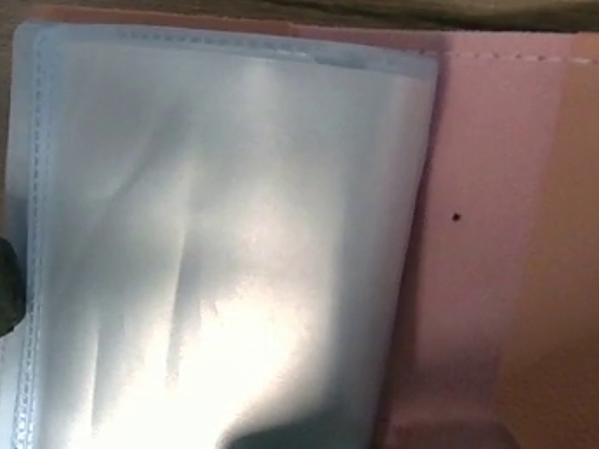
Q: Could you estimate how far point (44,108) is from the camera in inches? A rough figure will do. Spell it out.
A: four inches
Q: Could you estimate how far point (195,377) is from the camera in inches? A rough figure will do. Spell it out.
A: four inches
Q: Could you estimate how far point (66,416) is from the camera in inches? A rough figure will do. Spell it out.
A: four inches
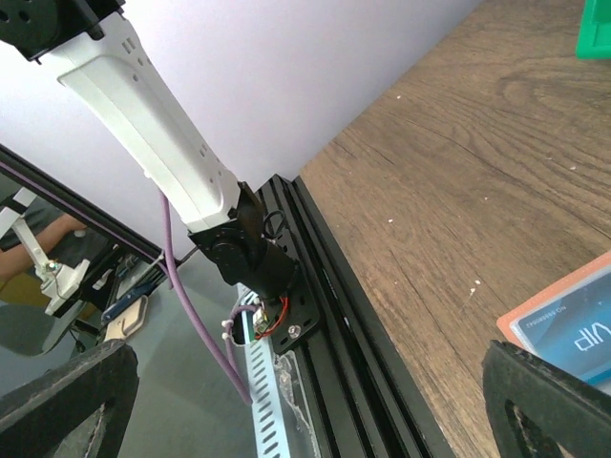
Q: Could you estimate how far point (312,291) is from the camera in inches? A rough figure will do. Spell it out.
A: seventeen inches
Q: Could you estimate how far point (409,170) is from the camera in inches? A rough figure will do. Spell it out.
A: eighteen inches
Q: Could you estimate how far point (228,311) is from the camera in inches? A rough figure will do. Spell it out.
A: twenty-two inches
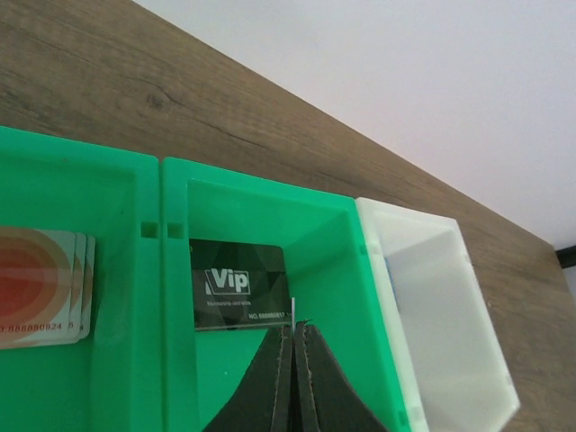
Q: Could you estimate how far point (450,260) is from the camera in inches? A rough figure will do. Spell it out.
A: eleven inches
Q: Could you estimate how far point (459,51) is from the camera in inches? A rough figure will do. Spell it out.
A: thirteen inches
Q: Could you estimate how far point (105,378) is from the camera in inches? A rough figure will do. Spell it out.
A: six inches
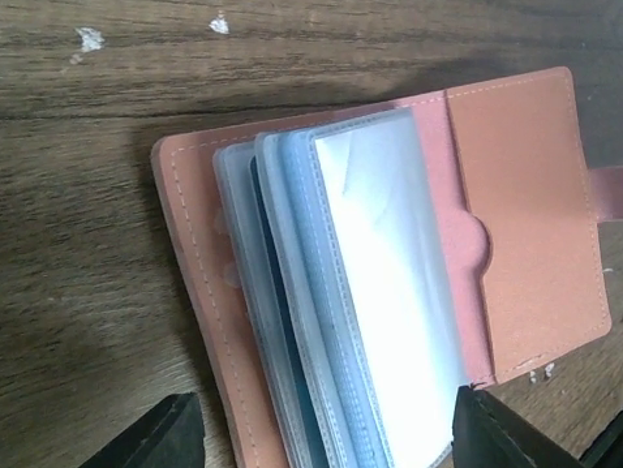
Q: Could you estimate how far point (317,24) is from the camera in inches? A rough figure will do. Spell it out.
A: six inches
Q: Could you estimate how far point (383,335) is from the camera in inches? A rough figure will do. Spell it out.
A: five inches
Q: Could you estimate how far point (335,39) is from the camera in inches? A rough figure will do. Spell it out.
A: six inches
